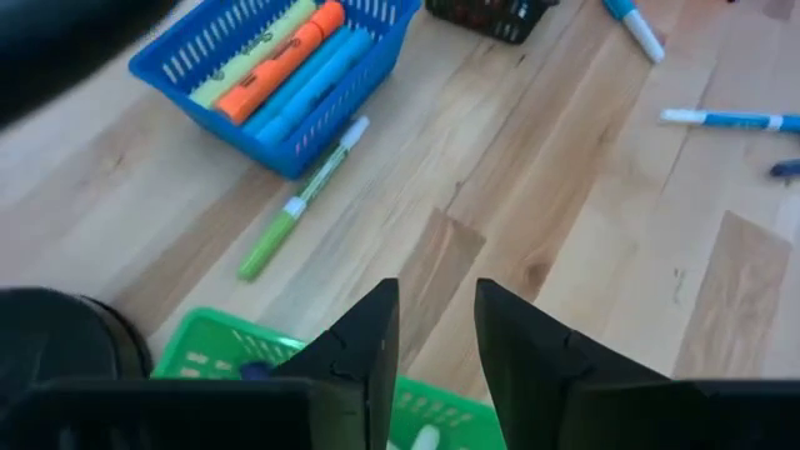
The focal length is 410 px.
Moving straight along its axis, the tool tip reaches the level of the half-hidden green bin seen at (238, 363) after 8.0cm.
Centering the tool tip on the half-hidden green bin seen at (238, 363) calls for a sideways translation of 9.8cm to the left.
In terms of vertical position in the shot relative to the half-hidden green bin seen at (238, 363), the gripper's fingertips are further up.
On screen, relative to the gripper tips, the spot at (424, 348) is lower.
